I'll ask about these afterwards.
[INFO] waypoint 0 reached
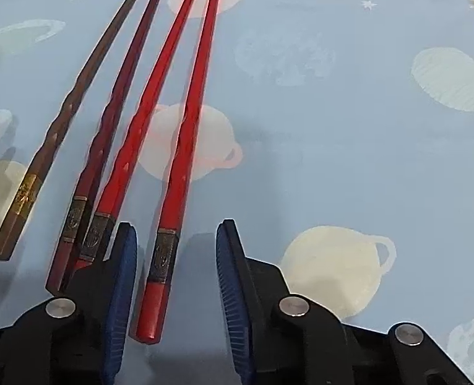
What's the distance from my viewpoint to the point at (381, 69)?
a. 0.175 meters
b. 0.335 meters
a

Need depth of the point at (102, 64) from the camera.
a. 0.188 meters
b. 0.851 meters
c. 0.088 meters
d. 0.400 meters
a

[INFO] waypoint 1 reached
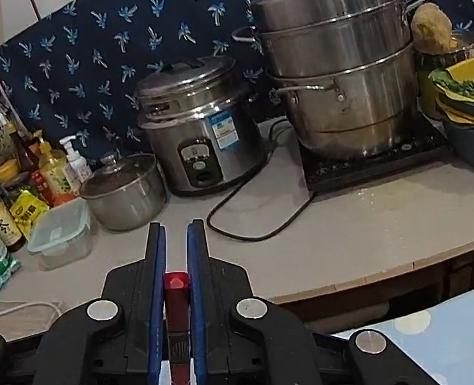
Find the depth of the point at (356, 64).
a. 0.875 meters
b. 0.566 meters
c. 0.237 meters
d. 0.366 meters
b

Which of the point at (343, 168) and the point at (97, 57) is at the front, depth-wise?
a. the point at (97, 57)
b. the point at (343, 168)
b

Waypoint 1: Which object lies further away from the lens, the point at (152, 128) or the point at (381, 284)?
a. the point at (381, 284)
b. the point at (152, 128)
b

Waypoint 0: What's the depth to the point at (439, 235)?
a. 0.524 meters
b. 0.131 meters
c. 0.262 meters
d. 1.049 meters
b

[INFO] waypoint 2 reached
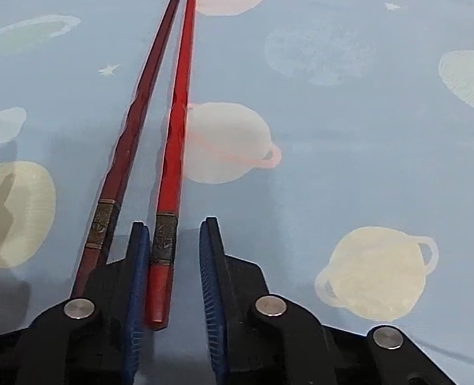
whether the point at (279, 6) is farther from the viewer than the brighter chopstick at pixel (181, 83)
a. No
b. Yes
b

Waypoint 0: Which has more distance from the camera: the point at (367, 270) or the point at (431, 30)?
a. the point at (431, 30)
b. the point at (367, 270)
a

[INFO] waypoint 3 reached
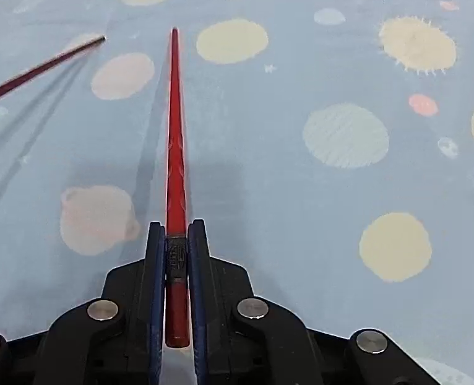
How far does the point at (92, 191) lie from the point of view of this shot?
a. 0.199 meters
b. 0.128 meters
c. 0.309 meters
a

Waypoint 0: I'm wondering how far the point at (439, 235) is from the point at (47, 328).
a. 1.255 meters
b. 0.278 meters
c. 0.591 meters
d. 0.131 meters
d

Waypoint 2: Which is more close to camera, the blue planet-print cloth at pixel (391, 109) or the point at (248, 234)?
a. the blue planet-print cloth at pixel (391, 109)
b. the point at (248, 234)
b

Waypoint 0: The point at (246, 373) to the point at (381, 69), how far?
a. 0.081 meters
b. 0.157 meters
b

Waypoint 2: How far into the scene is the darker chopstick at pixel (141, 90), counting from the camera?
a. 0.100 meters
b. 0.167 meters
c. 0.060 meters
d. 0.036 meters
b

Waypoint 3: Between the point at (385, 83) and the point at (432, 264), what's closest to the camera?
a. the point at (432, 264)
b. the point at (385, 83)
a

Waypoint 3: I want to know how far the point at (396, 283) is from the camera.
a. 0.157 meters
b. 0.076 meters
a

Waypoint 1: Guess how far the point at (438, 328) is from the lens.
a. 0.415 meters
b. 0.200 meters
a

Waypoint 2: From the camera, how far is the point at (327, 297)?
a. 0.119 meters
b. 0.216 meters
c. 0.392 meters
a

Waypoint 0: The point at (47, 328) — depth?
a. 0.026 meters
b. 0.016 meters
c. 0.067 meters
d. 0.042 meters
c

